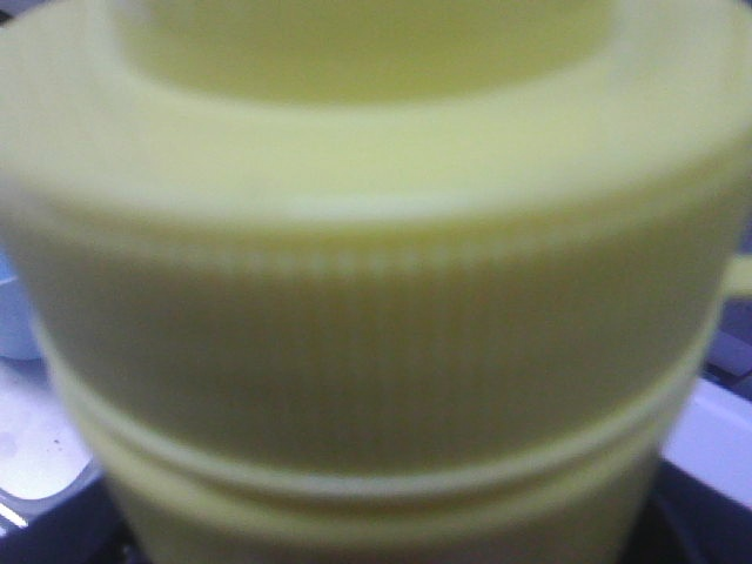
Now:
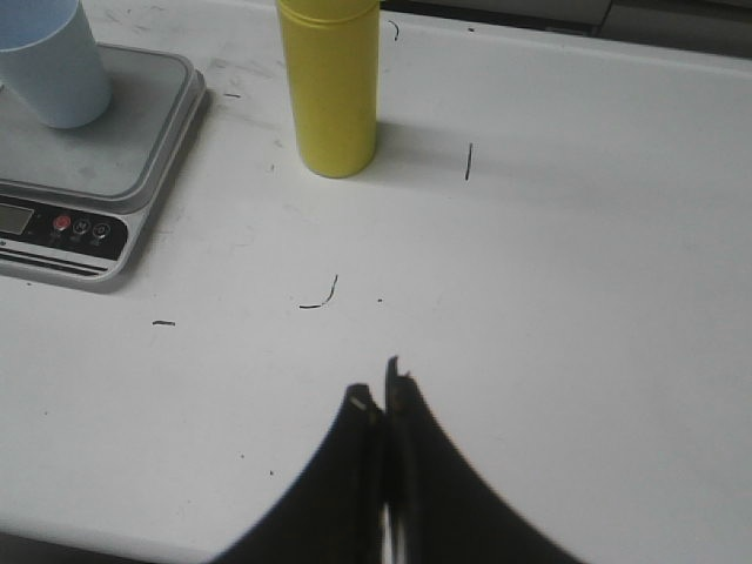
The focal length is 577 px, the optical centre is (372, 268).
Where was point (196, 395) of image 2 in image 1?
out of view
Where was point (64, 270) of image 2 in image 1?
out of view
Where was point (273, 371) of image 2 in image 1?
out of view
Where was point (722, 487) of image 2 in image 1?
out of view
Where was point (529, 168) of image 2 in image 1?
out of view
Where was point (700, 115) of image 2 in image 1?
out of view
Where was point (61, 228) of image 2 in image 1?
out of view
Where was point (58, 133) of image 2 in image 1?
out of view
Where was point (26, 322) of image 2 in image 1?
out of view
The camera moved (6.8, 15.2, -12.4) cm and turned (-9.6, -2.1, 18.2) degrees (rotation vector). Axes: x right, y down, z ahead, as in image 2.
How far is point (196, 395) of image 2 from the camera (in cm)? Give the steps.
In image 1: out of view, so can't triangulate
Depth by eye ≈ 37.4 cm
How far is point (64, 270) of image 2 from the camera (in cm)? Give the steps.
In image 1: out of view, so can't triangulate
Depth by eye ≈ 39.3 cm
